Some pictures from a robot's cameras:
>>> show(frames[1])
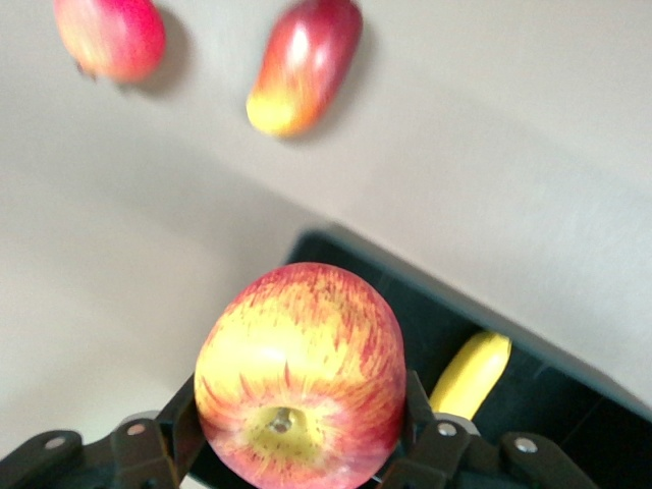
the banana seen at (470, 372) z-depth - 0.34 m.
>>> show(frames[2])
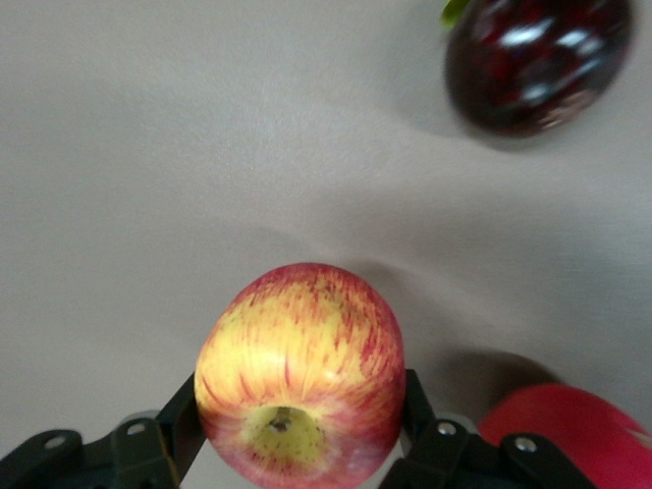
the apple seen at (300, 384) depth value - 0.11 m.
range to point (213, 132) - 0.21 m.
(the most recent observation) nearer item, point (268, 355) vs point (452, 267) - Point (268, 355).
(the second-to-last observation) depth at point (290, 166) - 0.37 m.
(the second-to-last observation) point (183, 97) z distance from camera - 0.37 m.
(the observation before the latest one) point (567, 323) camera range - 0.36 m.
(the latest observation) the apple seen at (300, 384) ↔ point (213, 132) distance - 0.15 m.
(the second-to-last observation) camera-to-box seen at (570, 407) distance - 0.37 m.
